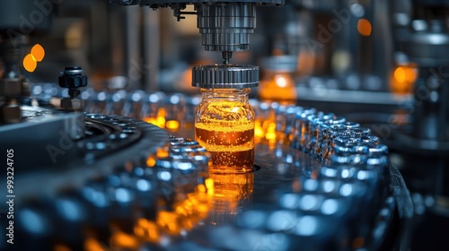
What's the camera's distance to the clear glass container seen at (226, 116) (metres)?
0.792 m
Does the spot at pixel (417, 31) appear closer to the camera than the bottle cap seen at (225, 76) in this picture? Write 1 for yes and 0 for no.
0
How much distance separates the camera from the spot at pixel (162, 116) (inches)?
39.1 in
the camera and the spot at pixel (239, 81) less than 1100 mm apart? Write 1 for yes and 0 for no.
1
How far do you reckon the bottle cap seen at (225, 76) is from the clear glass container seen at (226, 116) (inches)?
1.8 in
